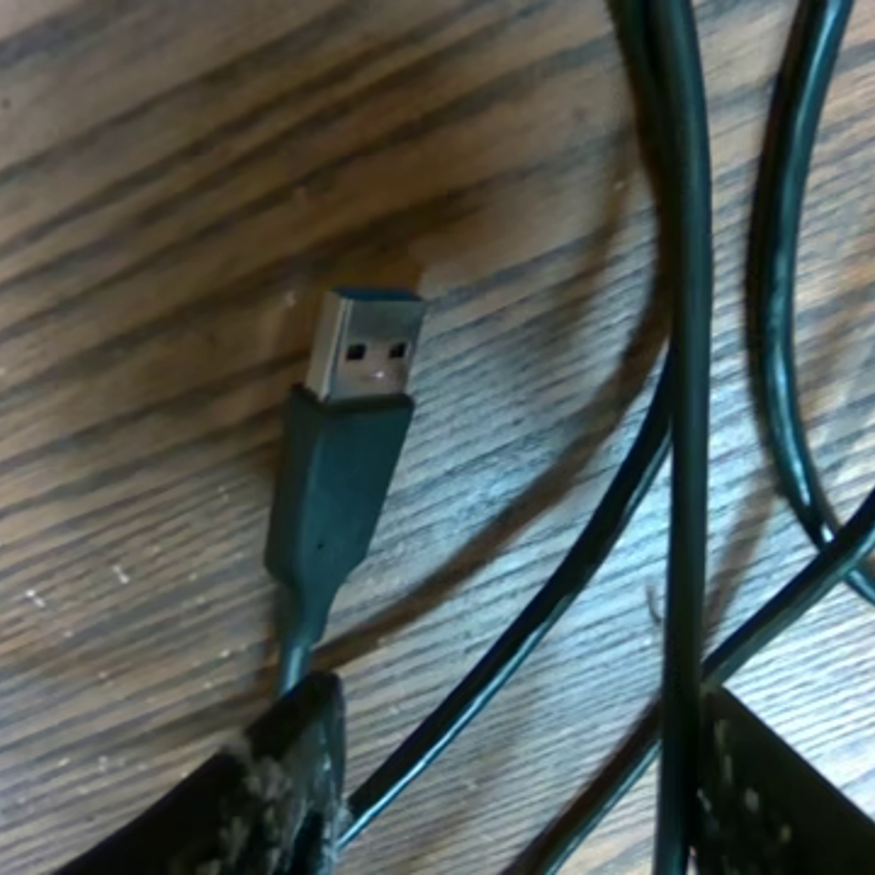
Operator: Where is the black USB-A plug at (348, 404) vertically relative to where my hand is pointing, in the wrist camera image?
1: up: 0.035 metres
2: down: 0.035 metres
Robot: 1
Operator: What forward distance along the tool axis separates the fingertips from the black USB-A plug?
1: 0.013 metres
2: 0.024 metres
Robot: 1
